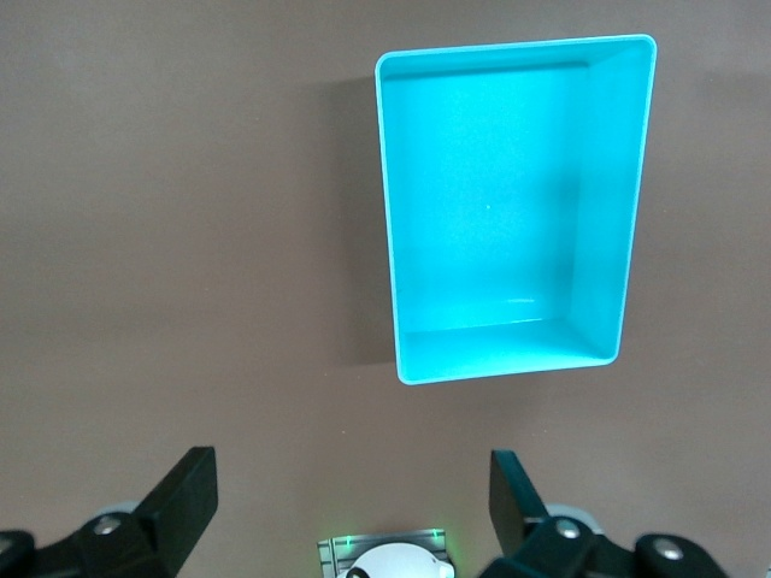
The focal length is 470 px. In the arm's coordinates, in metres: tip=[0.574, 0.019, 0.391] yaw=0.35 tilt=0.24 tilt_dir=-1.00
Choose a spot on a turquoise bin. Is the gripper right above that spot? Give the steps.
Turquoise bin: at (512, 143)
Where the gripper would land: (355, 226)
Gap right in the image ≈ 0.176 m
Gap up in the image ≈ 0.088 m
Image right, in the arm's axes = (cos(yaw), sin(yaw)) = (cos(0.35), sin(0.35)) = (0.939, 0.343)
Image up, in the arm's axes = (-sin(yaw), cos(yaw)) = (-0.343, 0.939)
Move = gap right × image right + gap up × image up = 0.176 × (0.939, 0.343) + 0.088 × (-0.343, 0.939) = (0.135, 0.143) m
Goal = tip + move = (0.574, 0.019) + (0.135, 0.143) = (0.709, 0.162) m
Length of the move = √(0.135² + 0.143²) = 0.197 m
Lined up (within 0.02 m)? 0.197 ≥ 0.02, so no
